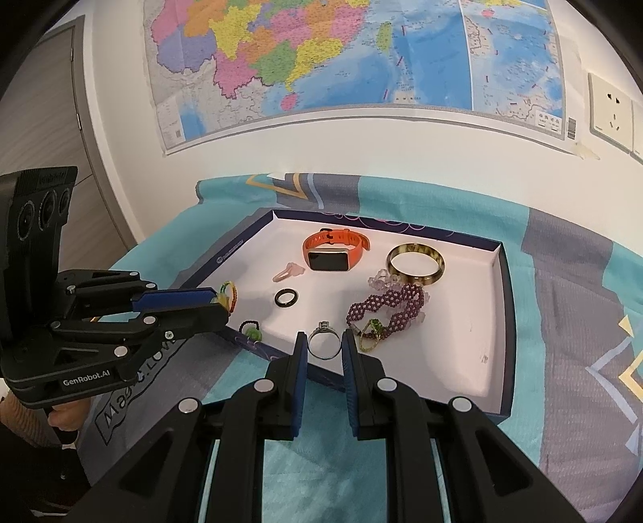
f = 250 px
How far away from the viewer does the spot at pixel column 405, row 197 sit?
Looks like 0.320 m.

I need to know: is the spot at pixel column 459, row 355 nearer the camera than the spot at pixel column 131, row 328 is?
no

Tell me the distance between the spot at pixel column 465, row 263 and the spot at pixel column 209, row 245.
Around 0.352 m, point to point.

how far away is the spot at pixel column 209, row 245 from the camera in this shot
Around 0.350 m.

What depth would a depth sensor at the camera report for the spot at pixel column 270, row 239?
0.321 m from the camera.

